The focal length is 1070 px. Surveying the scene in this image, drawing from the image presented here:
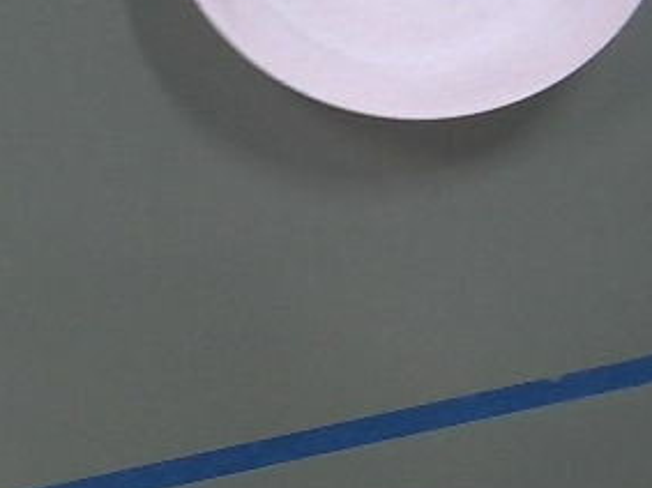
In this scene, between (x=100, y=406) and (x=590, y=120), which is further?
(x=590, y=120)

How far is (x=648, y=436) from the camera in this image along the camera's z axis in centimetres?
42.0

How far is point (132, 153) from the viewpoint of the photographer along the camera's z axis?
41.7 cm

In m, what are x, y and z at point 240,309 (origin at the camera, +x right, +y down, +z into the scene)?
(-0.033, 0.025, 0.413)

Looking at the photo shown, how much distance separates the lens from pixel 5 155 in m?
0.412

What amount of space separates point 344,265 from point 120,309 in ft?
0.289

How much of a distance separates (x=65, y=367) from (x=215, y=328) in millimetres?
59

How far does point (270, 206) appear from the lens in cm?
41.9

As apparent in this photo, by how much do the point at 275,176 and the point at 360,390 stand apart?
0.293 feet

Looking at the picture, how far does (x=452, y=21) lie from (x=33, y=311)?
20.1 cm

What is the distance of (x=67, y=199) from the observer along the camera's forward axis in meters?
0.413

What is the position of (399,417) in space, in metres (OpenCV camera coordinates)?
(0.028, 0.066, 0.413)

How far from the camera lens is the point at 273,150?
1.382ft

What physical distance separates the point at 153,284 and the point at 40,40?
0.355ft

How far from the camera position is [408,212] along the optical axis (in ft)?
1.386

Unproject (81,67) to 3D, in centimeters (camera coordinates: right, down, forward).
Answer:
(-9.7, -7.0, 41.9)

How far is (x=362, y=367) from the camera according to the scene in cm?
41.4

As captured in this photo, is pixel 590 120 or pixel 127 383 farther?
pixel 590 120

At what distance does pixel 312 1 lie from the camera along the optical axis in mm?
422

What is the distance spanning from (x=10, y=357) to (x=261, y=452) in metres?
0.102
